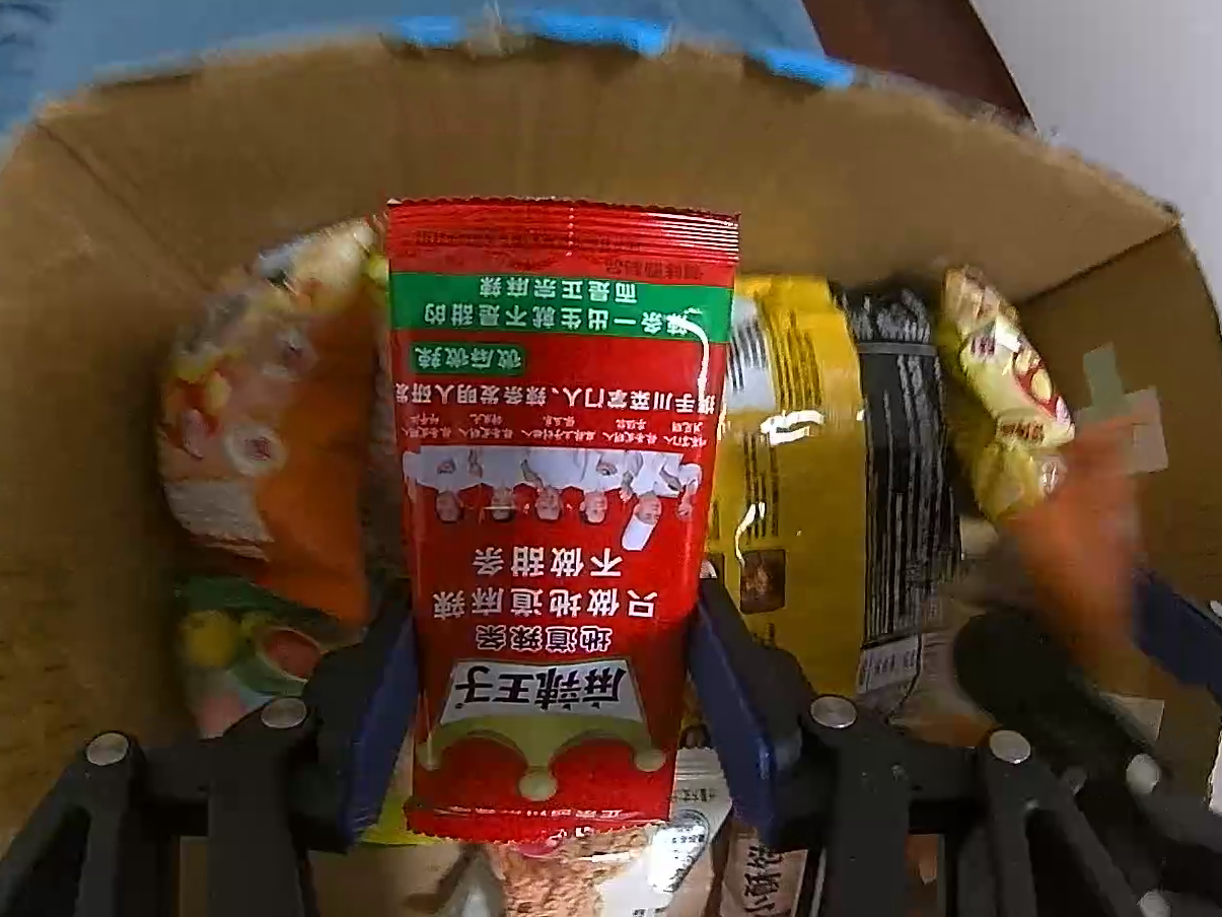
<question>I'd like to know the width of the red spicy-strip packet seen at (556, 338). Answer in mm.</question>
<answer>My estimate is 47 mm.</answer>
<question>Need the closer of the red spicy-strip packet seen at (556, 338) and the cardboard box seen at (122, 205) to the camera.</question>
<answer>I'd say the red spicy-strip packet.</answer>
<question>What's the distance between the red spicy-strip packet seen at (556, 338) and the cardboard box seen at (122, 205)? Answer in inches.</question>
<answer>Best guess: 4.6 in.</answer>
